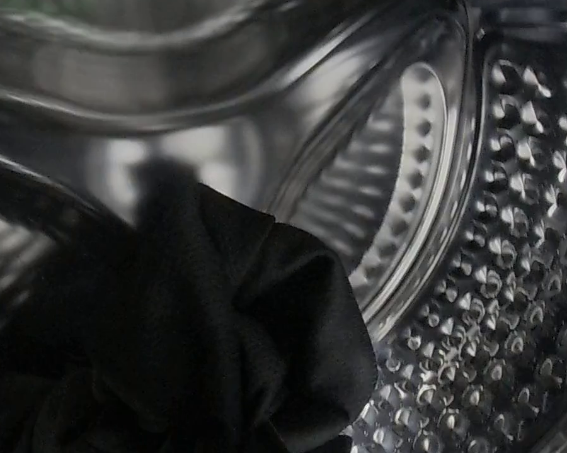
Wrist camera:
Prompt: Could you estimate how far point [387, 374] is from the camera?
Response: ~0.307 m

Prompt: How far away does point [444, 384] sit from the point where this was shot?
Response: ~0.265 m

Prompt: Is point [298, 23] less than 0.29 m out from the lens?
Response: Yes

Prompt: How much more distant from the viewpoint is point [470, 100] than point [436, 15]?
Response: ~0.046 m

